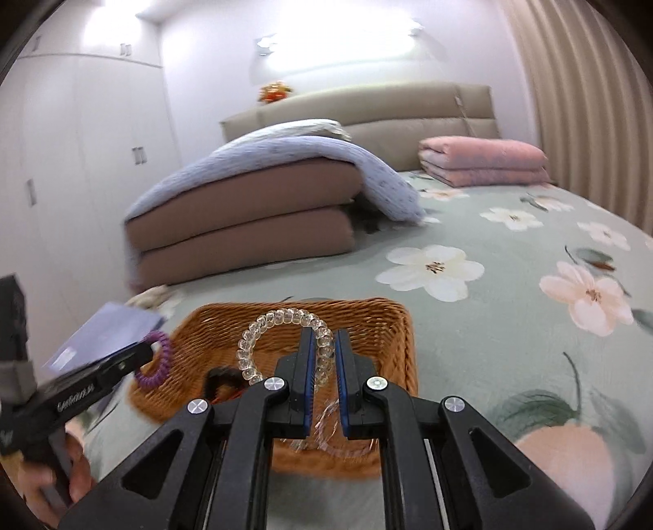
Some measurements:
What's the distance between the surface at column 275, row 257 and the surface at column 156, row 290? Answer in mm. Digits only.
302
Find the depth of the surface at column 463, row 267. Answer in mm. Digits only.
401
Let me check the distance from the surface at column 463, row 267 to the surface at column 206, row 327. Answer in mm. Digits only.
430
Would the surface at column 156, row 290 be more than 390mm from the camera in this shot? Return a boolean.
True
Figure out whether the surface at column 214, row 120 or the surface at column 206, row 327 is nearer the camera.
surface at column 206, row 327
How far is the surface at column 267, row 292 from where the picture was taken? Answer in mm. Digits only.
463
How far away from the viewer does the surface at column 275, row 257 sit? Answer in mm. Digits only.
558
